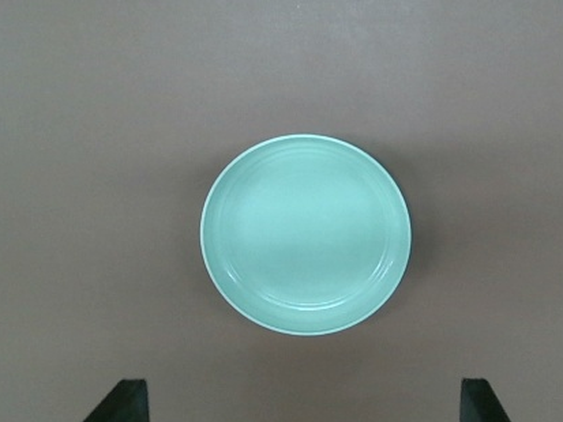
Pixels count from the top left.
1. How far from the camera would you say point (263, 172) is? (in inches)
20.0
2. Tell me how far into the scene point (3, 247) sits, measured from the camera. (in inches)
22.1
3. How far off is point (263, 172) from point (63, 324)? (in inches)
10.6
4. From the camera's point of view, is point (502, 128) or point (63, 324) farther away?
point (63, 324)
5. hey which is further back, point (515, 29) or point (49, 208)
point (49, 208)
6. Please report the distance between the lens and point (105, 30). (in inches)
19.5
